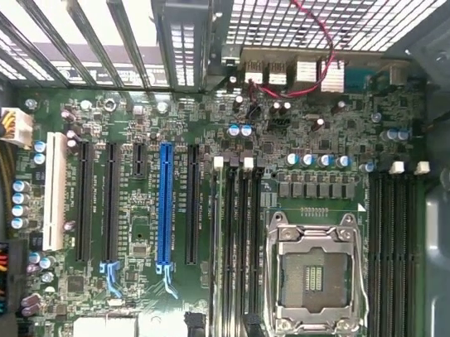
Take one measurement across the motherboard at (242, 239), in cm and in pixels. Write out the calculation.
True size ≈ 30.8 cm
Edges: (30, 245), (422, 234)
Apparent size = √((422 - 30)² + (245 - 234)²) = 392 px
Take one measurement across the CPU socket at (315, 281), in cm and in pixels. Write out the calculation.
True size ≈ 8.4 cm
Edges: (314, 333), (317, 225)
Apparent size = √((317 - 314)² + (333 - 225)²) = 108 px
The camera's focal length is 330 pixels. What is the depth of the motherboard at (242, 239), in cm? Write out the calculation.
Distance = focal length · true size / apparent size = 330 · 30.8 / 392 = 25.9 cm
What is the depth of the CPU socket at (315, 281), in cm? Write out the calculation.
Distance = focal length · true size / apparent size = 330 · 8.4 / 108 = 25.7 cm
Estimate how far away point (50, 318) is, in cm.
24.8
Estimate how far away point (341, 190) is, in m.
0.254
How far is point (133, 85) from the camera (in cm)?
24.8
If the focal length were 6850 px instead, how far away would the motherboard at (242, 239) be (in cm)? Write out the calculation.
Distance = focal length · true size / apparent size = 6850 · 30.8 / 392 = 538.2 cm
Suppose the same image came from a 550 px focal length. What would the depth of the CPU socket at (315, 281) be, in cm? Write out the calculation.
Distance = focal length · true size / apparent size = 550 · 8.4 / 108 = 42.8 cm
